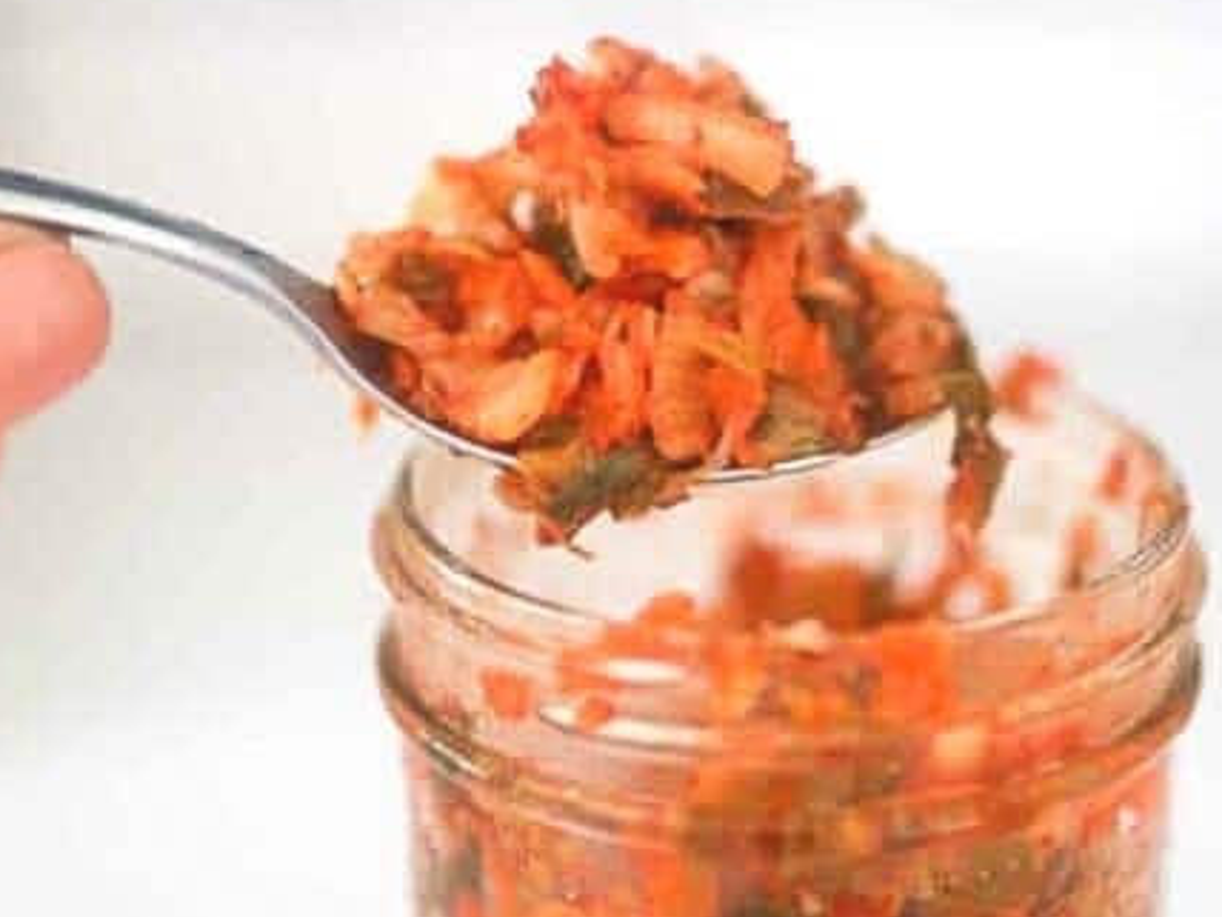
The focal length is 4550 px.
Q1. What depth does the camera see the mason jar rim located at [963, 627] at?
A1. 0.469 meters

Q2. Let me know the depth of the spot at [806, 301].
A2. 0.497 meters

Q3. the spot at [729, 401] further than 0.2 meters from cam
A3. yes

